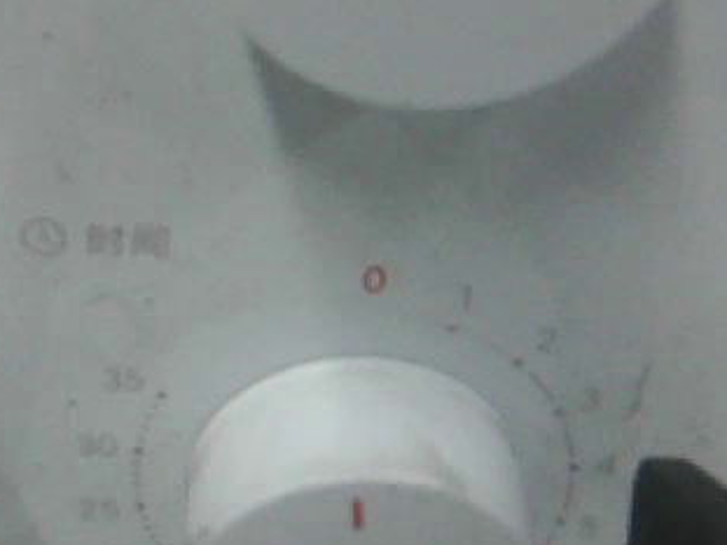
Would you say the spot at pixel column 167, row 85 lies more than 0.055 metres from where the camera is?
Answer:
yes
Check whether the distance from the camera to the spot at pixel column 686, row 8 is below 0.08 metres.
Answer:
no
Can you tell how far the spot at pixel column 538, row 171 is from the camera? (Unit: m)
Answer:
0.111 metres, roughly.
What distance is there between the spot at pixel column 211, row 454 and the spot at pixel column 459, row 527? (Unit: m)
Answer:
I get 0.027 metres.
